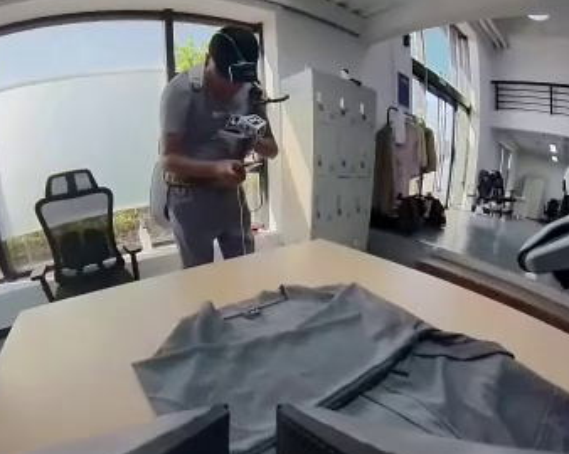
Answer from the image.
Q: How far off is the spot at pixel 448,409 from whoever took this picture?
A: 0.24 meters.
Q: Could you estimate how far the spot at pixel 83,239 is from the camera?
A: 1.38 meters.
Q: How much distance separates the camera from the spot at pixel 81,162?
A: 1.78 meters.
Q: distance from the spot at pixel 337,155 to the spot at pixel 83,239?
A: 2.14 meters.
